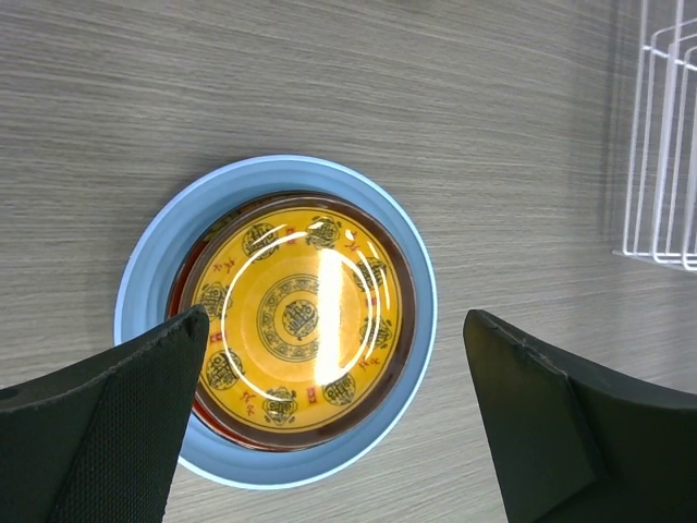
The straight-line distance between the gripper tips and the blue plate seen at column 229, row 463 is 14.9 cm.
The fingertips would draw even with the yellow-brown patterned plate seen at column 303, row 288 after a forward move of 7.6 cm.
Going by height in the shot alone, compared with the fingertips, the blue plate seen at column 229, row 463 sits lower.
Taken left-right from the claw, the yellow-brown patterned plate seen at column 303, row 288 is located 2.4 cm to the left.
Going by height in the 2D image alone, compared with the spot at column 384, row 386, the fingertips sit higher.
